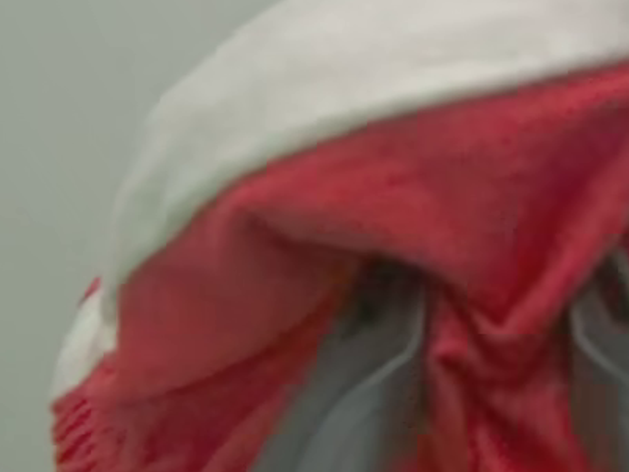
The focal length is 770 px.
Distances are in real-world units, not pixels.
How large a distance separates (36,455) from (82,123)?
0.267 m

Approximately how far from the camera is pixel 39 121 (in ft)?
1.964

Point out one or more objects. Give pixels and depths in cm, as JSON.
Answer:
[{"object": "cloth", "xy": [518, 182], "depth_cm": 7.6}]

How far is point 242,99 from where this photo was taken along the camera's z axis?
90mm

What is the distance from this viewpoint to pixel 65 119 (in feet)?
1.982

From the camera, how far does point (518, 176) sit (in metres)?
0.076

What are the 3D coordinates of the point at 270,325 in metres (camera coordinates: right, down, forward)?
(-0.005, 0.011, 0.098)

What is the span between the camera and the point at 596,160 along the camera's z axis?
0.076 meters

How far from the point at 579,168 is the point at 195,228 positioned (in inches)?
1.71

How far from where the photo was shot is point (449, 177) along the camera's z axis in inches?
3.07

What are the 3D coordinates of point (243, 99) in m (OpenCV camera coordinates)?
(-0.008, -0.016, 0.090)

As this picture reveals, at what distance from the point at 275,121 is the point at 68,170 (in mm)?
559

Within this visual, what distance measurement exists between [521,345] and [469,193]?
0.019 m

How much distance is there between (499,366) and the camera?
85 millimetres

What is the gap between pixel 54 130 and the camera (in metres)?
0.604
